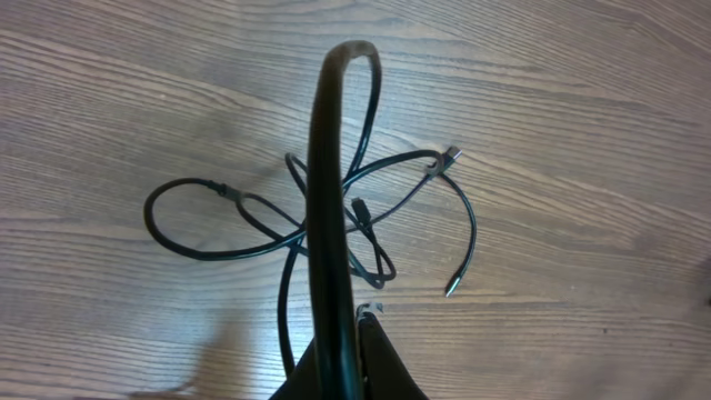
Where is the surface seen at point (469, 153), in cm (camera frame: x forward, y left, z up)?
(43.4, -13.5, 5.6)

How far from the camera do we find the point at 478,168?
0.439 metres

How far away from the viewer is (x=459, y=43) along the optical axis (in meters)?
0.410

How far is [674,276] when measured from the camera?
1.753 feet

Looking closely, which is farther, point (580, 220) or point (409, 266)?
point (580, 220)

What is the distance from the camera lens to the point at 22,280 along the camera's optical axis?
357 mm

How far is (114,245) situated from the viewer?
36.9cm

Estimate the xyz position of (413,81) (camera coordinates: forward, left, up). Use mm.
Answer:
(406, -64, 134)

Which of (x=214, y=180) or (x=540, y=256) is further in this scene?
(x=540, y=256)

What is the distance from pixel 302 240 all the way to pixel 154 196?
16.0 cm

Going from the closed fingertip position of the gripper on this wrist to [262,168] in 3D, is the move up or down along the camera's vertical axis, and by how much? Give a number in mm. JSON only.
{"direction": "up", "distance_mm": 68}

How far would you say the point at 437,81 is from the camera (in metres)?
0.411

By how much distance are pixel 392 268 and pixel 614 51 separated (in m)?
0.393

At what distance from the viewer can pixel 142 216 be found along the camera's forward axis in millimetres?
370

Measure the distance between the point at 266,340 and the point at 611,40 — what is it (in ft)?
1.842

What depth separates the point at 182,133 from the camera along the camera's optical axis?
14.39 inches

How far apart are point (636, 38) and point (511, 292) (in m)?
0.363

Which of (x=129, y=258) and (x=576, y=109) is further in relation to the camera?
(x=576, y=109)

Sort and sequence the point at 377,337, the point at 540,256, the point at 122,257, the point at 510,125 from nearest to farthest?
1. the point at 377,337
2. the point at 122,257
3. the point at 510,125
4. the point at 540,256

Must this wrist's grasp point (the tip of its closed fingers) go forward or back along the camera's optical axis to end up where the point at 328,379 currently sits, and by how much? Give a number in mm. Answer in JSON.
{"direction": "back", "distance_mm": 38}

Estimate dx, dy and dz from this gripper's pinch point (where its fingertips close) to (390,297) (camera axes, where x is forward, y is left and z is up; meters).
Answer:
(0.348, -0.042, -0.085)

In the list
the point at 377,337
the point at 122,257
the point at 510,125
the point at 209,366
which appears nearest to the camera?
the point at 377,337

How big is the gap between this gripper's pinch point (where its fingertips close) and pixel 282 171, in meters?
0.314

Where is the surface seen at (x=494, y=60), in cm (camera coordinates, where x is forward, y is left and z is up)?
(42.1, -16.2, 16.4)

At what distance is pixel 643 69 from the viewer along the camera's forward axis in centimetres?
46.6

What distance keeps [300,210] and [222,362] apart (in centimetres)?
19.8

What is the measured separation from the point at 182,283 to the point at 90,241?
0.099 m
